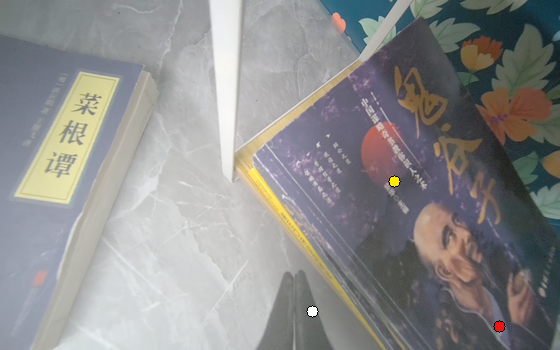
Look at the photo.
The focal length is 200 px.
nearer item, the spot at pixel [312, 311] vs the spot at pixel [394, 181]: the spot at pixel [312, 311]
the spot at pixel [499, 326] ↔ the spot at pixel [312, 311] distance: 134 mm
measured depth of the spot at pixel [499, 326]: 120 mm
